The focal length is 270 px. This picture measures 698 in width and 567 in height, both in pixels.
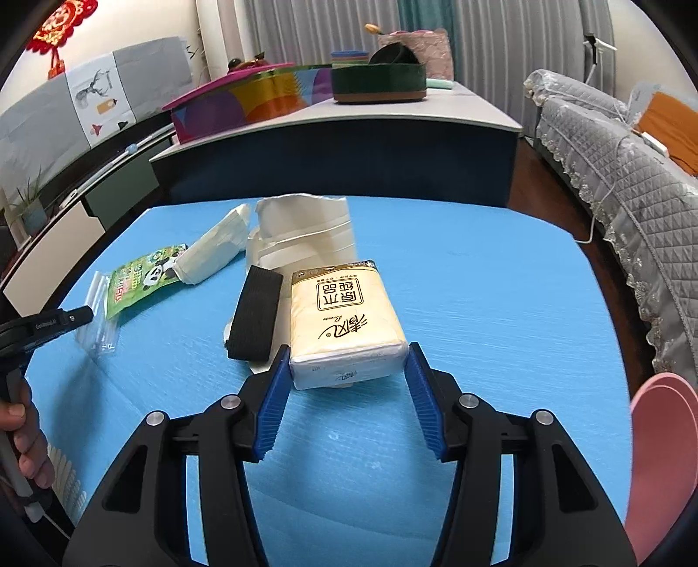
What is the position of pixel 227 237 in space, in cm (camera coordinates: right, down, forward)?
(-11.7, -4.7, 23.6)

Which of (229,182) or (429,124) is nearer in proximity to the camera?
(429,124)

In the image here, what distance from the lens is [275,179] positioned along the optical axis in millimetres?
328

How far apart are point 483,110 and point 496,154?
0.104 metres

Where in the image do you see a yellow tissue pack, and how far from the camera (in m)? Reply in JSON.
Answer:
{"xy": [344, 319], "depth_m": 0.122}

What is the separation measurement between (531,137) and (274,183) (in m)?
2.106

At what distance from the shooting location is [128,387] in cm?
15.7

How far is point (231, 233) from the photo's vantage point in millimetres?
238

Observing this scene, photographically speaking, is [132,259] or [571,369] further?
[132,259]

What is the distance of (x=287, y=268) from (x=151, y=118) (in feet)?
5.391

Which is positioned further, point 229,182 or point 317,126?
point 229,182

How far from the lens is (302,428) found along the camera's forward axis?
0.136 meters

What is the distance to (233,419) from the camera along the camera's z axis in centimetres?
6.8

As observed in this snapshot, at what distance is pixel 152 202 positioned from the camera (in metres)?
1.192

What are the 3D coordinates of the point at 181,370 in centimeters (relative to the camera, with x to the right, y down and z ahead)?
(-12.7, 6.4, 16.8)

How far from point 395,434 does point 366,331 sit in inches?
2.53

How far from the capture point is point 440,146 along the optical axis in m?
0.241

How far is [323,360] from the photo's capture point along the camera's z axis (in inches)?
4.27
